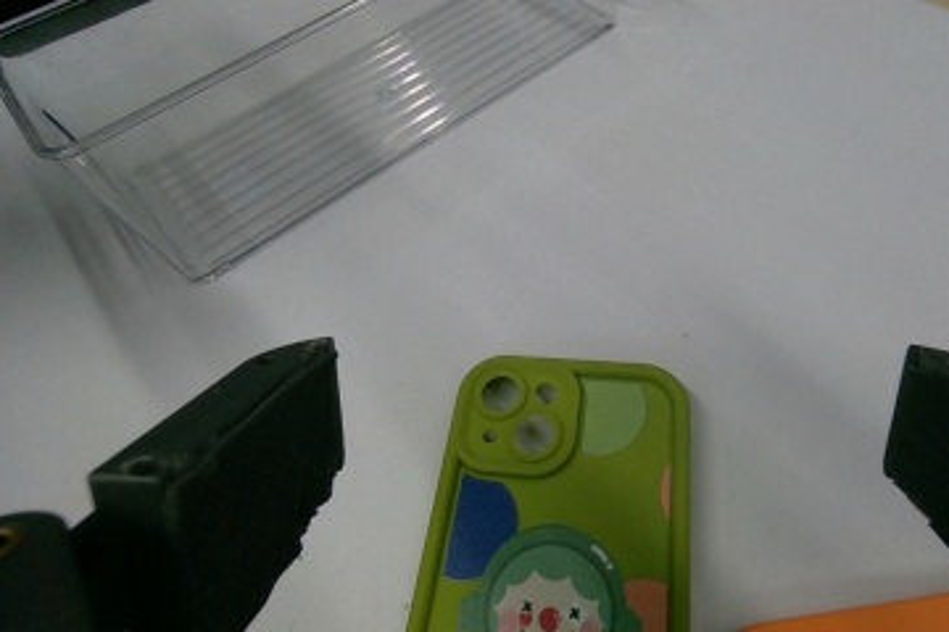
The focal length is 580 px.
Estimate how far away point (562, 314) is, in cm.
21.8
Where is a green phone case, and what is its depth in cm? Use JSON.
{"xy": [560, 514], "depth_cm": 16.8}
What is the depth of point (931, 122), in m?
0.25
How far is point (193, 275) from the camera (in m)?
0.25
